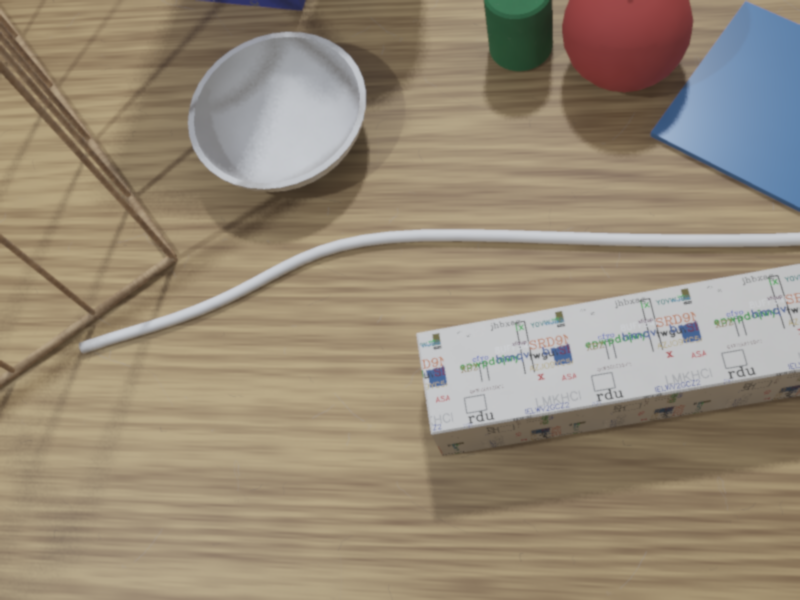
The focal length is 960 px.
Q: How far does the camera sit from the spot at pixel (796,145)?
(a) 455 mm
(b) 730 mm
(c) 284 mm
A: a
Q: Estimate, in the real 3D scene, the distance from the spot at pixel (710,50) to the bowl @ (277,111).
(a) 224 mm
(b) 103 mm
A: a
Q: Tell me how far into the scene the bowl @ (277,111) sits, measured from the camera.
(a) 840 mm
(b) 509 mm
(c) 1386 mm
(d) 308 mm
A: b
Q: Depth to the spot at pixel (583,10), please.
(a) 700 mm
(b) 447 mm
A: b
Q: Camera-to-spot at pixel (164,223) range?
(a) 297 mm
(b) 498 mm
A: b
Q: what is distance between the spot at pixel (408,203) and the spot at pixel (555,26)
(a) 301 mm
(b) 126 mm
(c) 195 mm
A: b
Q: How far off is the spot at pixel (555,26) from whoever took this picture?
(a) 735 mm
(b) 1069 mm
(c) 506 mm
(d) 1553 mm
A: c
